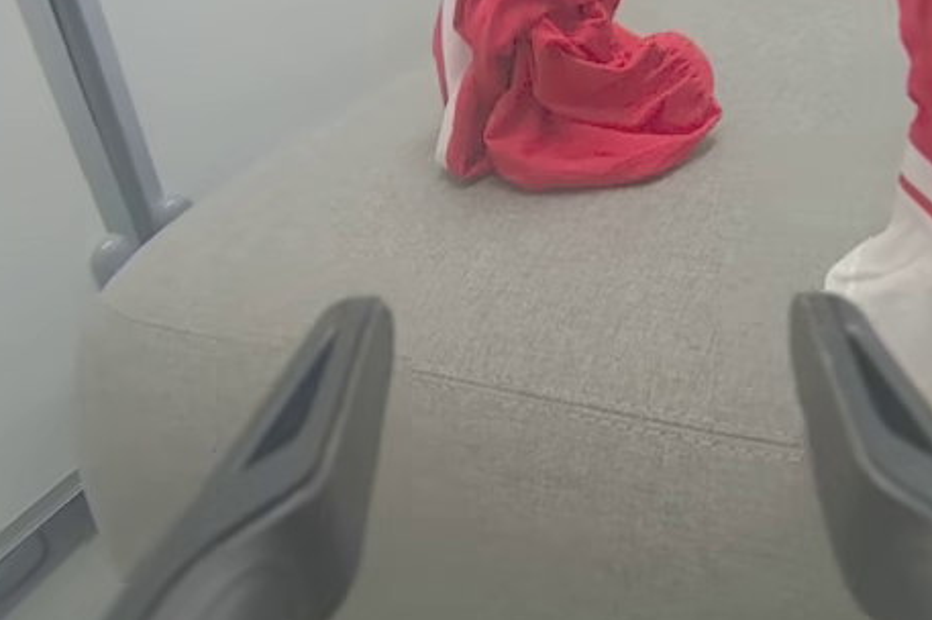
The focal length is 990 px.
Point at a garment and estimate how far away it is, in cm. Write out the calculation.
Pixel: (576, 92)
Edges: (433, 50), (696, 45)
Span in pixels = sqrt((696 - 433)^2 + (50 - 45)^2) = 263 px
True span: about 12.5 cm
Depth = focal length * true span / span in pixels = 990 * 12.5 / 263 = 47.1 cm
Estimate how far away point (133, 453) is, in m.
0.475
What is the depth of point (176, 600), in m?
0.064
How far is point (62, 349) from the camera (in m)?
0.758
